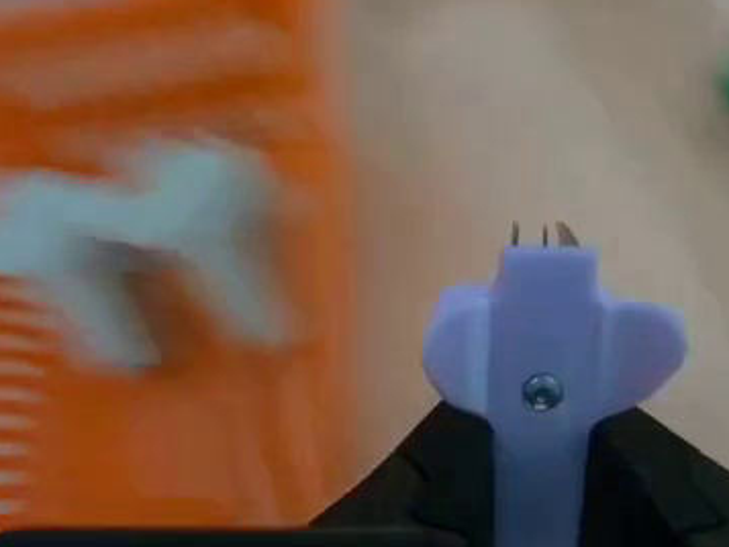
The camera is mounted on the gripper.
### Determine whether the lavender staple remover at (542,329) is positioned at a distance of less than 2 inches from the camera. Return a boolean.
False

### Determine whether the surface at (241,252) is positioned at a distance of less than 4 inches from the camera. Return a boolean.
False

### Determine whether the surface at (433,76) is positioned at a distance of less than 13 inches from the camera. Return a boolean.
True

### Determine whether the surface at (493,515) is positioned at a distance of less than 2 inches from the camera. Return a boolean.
False

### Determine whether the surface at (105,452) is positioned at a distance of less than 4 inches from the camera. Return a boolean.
False

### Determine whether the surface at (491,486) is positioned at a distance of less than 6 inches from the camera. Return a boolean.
True

